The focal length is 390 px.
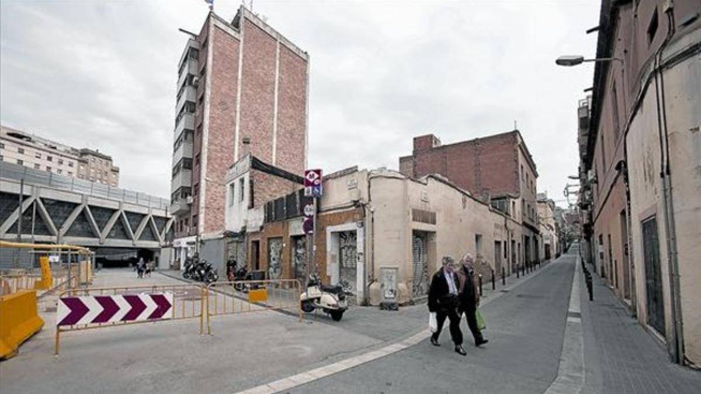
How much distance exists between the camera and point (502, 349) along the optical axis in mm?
6836

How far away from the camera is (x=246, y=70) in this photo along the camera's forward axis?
40188mm

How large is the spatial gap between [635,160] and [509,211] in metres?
21.1

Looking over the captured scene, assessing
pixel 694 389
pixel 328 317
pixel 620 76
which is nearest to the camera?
pixel 694 389

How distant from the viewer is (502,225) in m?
24.5

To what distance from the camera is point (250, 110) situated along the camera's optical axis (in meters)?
39.8

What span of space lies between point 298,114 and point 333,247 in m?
34.4

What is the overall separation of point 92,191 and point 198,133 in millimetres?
32436

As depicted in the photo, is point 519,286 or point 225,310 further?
point 519,286

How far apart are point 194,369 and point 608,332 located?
8206mm

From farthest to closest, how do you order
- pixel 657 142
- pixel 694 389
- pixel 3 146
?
1. pixel 3 146
2. pixel 657 142
3. pixel 694 389

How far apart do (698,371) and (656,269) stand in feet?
7.32

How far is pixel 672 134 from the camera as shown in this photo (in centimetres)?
577

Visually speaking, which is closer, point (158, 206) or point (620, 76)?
point (620, 76)

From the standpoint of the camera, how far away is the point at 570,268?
30594 millimetres

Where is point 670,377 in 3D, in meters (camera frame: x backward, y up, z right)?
(-5.16, -2.42, 4.28)

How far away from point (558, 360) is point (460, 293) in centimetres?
180

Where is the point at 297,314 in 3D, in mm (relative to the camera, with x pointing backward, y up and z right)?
(-10492, -3190, -1436)

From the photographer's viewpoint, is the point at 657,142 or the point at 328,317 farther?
the point at 328,317

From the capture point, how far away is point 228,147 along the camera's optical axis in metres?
37.4

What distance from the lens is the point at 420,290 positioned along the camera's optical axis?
13.2 metres

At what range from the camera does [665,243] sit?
5992mm

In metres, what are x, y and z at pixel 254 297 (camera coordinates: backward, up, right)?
(-9.57, -2.49, -2.37)
